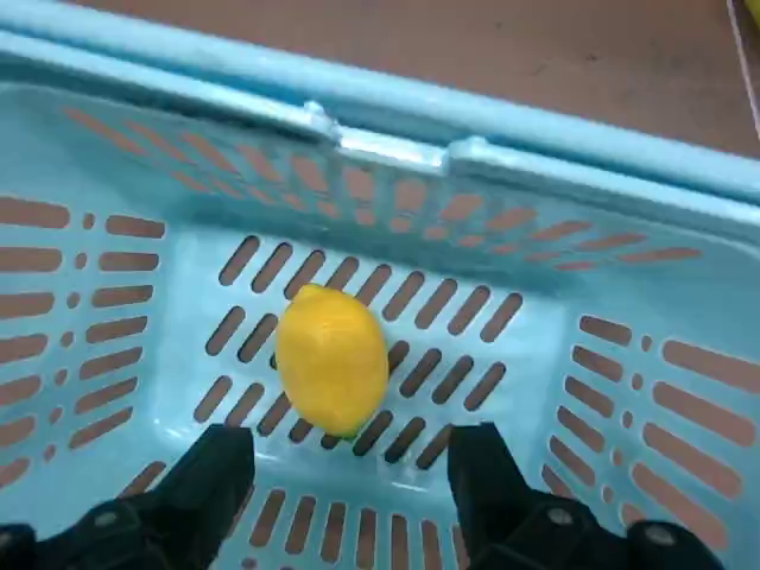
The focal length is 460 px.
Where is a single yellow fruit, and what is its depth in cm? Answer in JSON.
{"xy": [334, 358], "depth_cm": 24.6}
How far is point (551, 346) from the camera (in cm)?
30.1
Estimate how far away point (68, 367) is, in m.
0.223
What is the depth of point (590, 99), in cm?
29.2
